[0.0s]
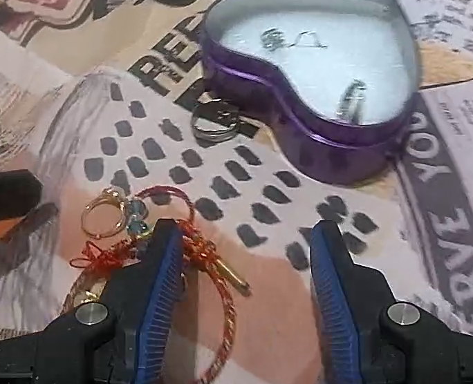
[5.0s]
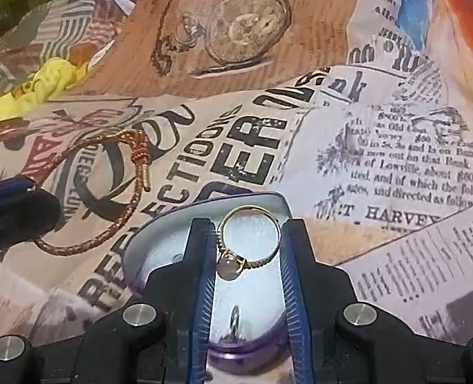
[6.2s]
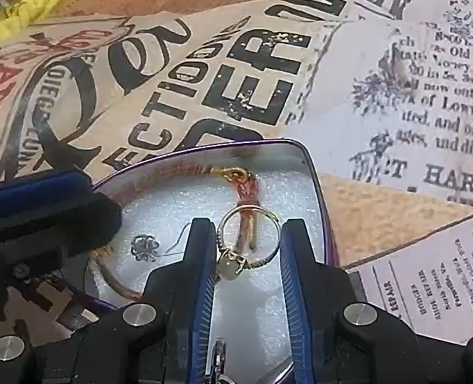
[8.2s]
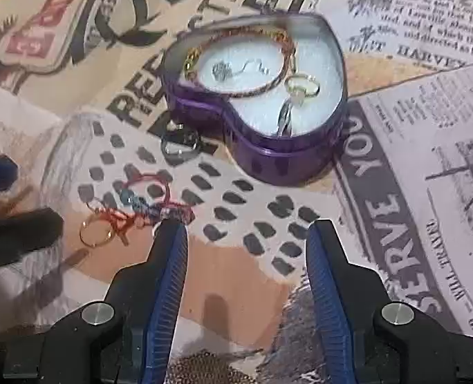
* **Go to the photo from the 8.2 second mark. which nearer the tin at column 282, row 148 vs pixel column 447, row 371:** Pixel column 447, row 371
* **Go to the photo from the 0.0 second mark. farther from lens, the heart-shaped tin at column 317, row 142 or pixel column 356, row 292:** The heart-shaped tin at column 317, row 142
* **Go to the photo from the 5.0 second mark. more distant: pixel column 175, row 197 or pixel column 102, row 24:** Pixel column 102, row 24
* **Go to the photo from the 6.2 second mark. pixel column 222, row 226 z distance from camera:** 155 millimeters
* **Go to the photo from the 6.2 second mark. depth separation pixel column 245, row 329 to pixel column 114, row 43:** 158 millimeters
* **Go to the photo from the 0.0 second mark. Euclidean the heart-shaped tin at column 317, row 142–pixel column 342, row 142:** 9 millimeters
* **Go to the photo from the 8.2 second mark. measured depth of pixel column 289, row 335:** 157 millimeters
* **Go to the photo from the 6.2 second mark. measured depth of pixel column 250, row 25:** 241 millimeters
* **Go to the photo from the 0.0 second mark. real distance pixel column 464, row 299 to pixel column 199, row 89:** 147 millimeters
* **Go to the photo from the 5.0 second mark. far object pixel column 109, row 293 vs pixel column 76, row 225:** Pixel column 76, row 225
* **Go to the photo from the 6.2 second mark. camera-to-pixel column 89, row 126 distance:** 225 millimeters
